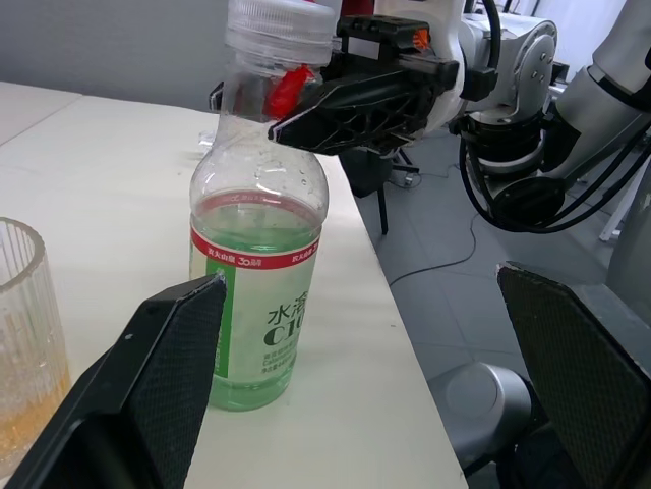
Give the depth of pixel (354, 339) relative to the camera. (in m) Looks like 0.280 m.
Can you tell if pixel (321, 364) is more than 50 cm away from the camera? No
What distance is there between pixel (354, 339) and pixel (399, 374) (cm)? Straight line: 3.8 cm.
